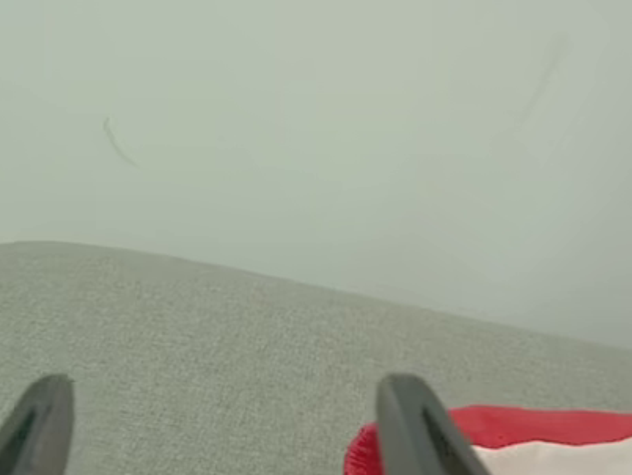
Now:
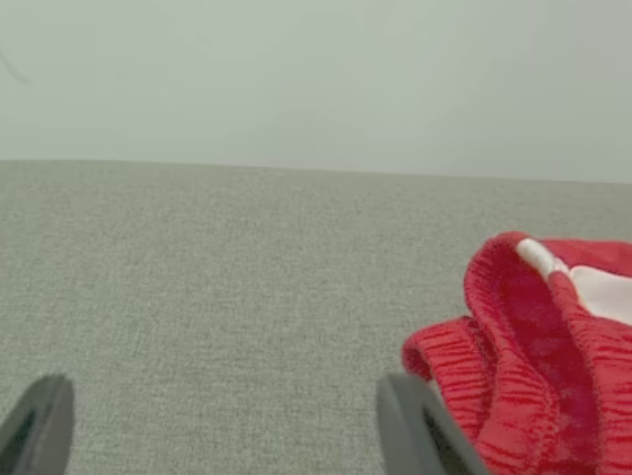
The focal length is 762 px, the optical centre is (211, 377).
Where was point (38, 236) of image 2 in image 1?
[127, 352]
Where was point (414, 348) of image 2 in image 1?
out of view
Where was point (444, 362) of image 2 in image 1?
out of view
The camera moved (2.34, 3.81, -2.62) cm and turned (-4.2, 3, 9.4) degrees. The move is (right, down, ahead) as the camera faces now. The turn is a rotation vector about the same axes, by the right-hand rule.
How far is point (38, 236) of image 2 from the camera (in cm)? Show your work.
In image 1: (127, 352)
Lens distortion: small
Corrected for the turn = (127, 352) rotated by (4.2, -3, -9.4) degrees = (78, 313)
Parallax in y = 313 - 236 = 77 px
Pixels from centre = 313 - 377 = -64 px
Depth = (focal length * move down - pixels from centre * move ahead) / parallax = (762 * 3.81 - (-64) * (-2.62)) / 77 = (2903.22 - 167.68) / 77 = 2735.54 / 77 = 35.5 cm
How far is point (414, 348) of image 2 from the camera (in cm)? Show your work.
In image 1: out of view, so can't triangulate
Depth by eye ~ 22.9 cm
